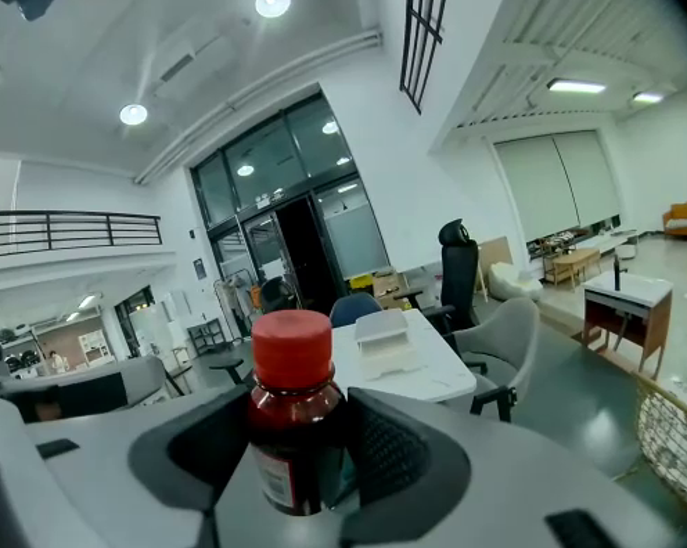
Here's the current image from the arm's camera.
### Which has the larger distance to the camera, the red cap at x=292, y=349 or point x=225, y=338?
point x=225, y=338

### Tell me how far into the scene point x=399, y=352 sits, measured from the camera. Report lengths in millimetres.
around 662 millimetres

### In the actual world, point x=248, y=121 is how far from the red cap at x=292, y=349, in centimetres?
around 499 centimetres

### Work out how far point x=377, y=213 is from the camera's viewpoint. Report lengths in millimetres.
around 3446 millimetres

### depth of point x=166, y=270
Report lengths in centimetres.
around 395 centimetres

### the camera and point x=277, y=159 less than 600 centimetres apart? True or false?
true

